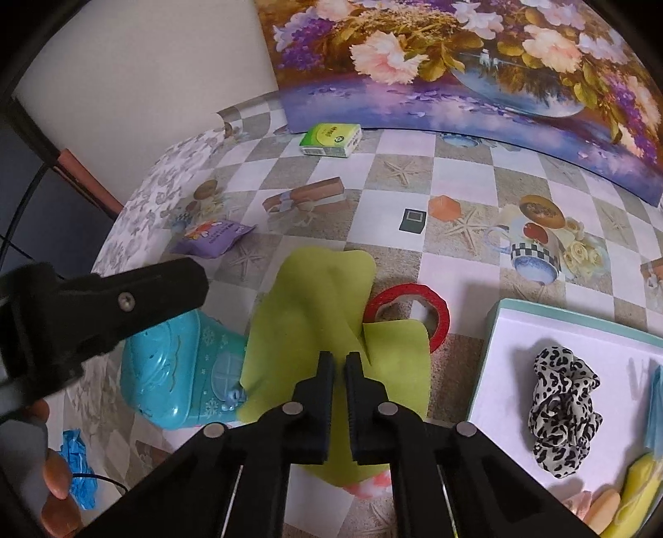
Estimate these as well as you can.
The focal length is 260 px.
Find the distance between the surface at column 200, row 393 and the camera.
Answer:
13.0 cm
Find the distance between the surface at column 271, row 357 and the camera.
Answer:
15.2 cm
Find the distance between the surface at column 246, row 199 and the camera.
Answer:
29.0 cm
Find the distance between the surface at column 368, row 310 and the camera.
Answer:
17.4 cm
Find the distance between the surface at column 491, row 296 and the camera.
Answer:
16.9 cm
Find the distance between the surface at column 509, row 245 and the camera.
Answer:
17.7 cm
